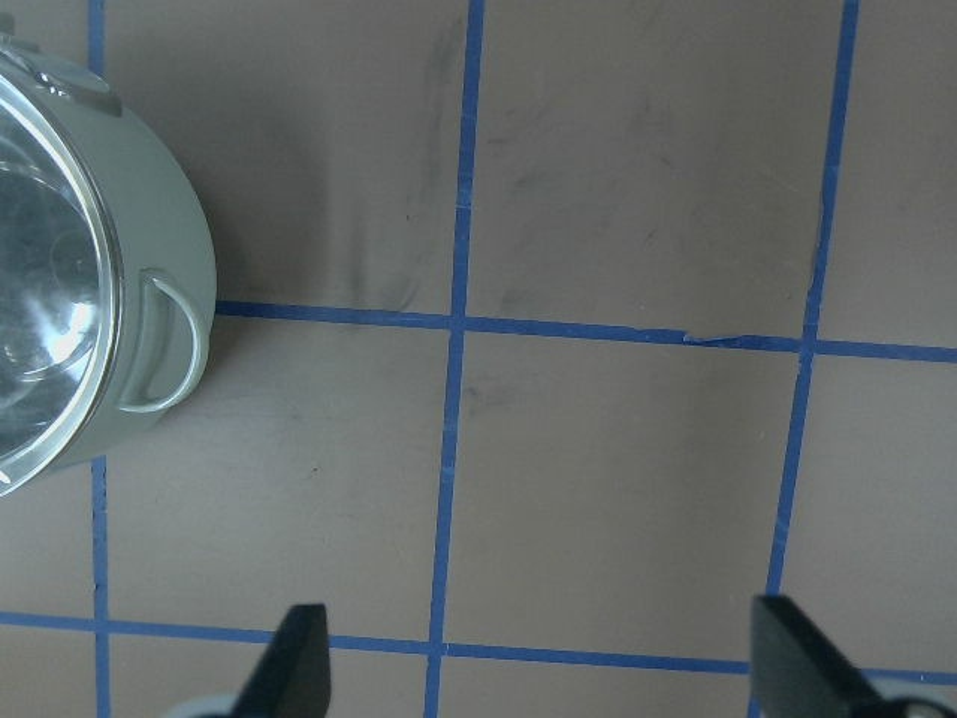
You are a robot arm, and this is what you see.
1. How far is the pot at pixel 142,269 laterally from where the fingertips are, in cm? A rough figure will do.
19 cm to the left
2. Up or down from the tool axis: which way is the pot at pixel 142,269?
up
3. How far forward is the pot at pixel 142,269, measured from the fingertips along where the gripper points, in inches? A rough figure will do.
approx. 8 in
